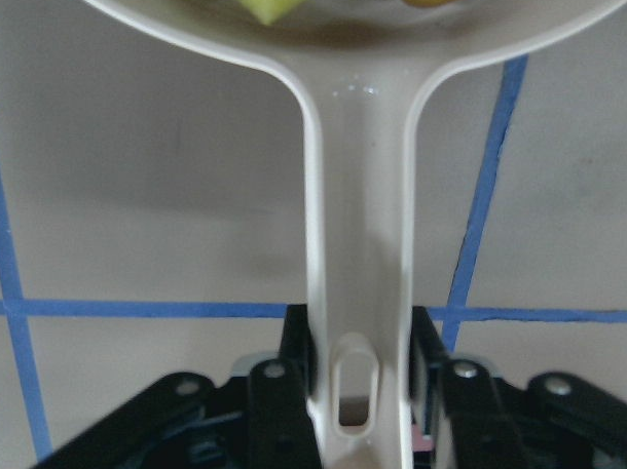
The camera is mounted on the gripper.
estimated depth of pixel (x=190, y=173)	22 centimeters.
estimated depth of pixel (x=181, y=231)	23 centimeters.
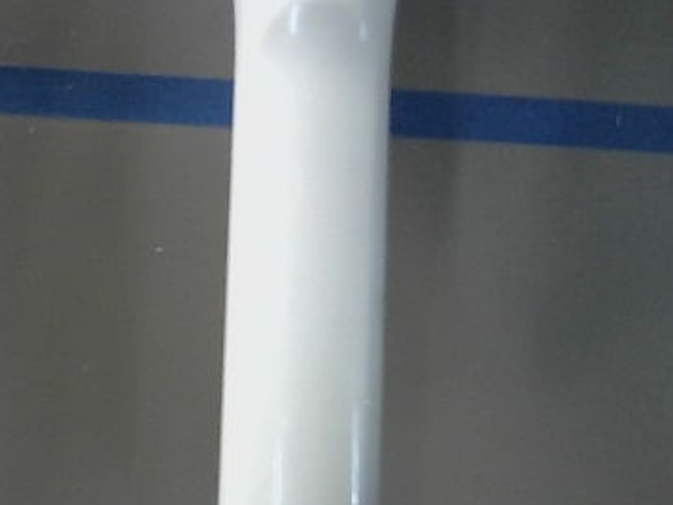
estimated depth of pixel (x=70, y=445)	20 centimeters.
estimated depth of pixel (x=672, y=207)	20 centimeters.
